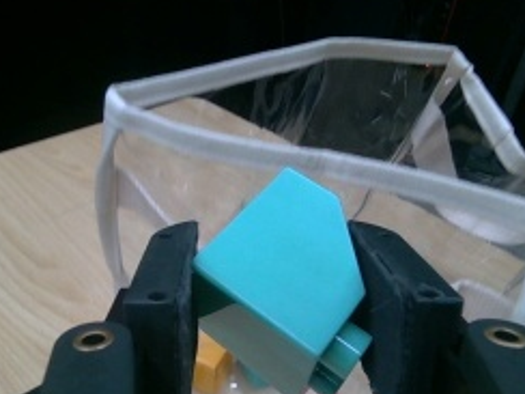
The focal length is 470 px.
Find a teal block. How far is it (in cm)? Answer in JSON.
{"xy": [276, 276], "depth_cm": 9.1}
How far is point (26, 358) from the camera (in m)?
0.33
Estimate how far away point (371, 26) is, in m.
1.51
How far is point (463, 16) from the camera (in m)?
1.82
